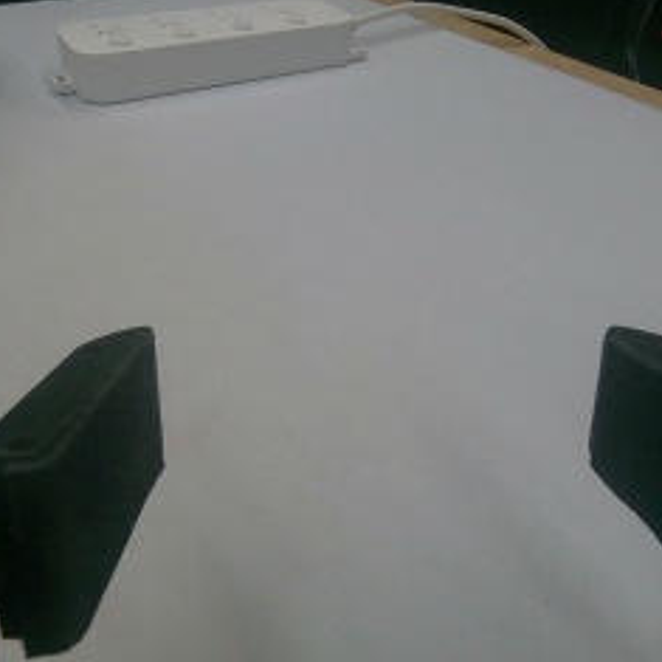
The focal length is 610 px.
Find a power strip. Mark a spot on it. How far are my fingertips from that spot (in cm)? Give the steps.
Where the fingertips would meet: at (360, 359), depth: about 11.2 cm
Power strip: at (153, 54), depth: about 38.2 cm
Forward = object depth - fingertip depth = 38.2 - 11.2 = 27.0 cm
Right of the fingertips: about -10.8 cm
Down from the fingertips: about -17.5 cm
Total distance = sqrt(forward^2 + right^2 + down^2) = sqrt(27.0^2 + (-10.8)^2 + (-17.5)^2) = 33.9 cm
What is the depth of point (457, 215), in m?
0.311
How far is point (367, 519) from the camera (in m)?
0.181
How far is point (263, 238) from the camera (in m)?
0.285
